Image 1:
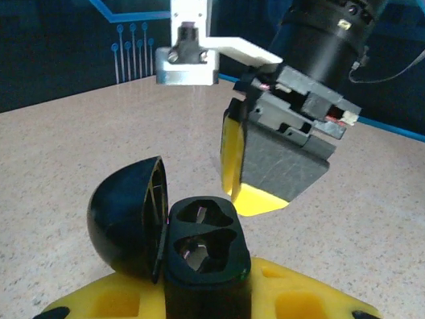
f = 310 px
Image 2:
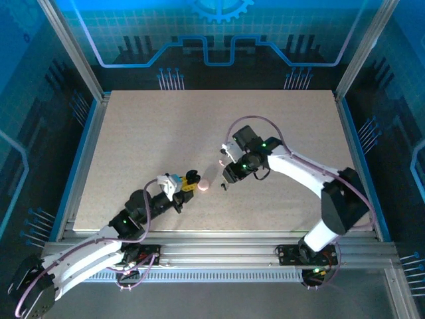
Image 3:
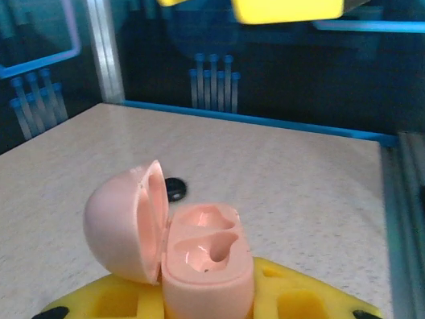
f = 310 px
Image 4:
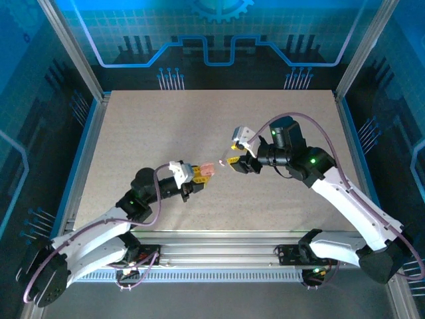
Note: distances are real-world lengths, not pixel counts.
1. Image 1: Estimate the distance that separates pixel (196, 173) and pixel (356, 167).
25.6 cm
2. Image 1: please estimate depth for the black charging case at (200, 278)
6.2 cm
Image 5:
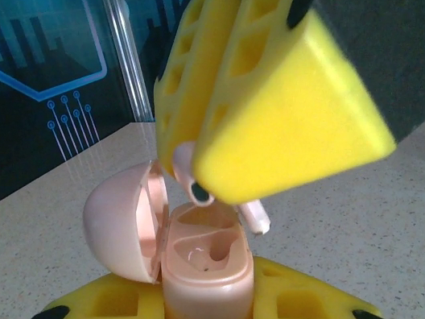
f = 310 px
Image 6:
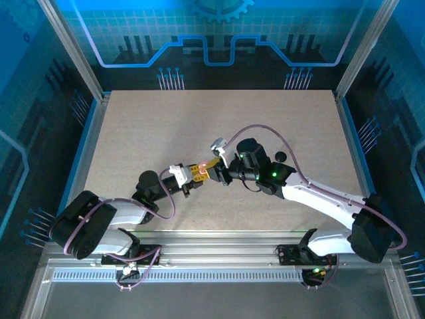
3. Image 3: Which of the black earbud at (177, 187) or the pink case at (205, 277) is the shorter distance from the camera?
The pink case
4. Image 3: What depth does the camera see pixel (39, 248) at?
40.3 cm
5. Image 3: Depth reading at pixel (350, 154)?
58.9 cm
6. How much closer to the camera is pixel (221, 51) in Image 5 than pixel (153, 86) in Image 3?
76.6 cm
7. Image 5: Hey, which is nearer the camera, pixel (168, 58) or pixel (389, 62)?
Pixel (389, 62)
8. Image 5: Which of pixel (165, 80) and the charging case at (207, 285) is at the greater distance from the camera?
Pixel (165, 80)
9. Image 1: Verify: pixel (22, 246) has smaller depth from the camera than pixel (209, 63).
No
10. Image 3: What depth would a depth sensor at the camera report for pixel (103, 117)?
78.0 cm
